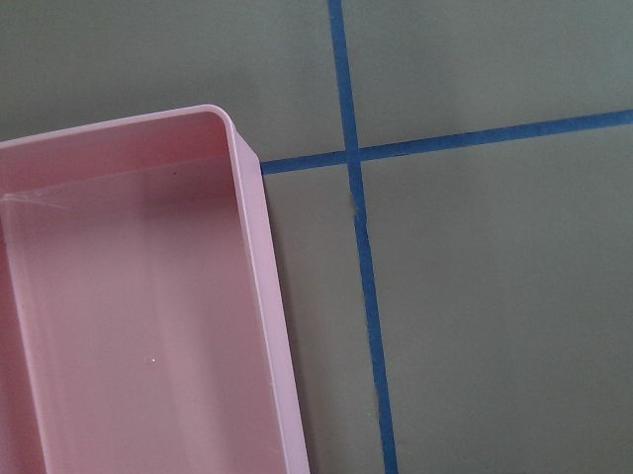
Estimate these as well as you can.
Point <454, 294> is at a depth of 35.2 cm.
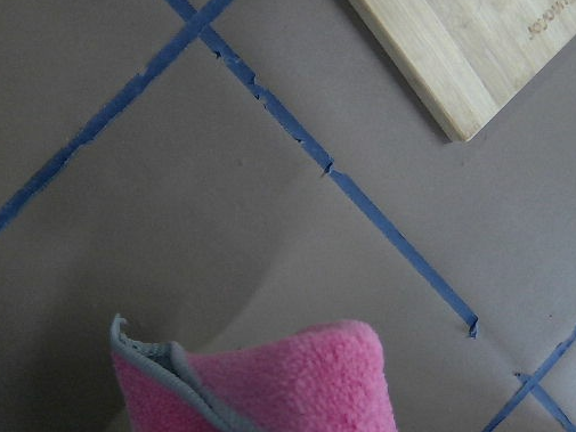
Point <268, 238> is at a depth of 36.5 cm.
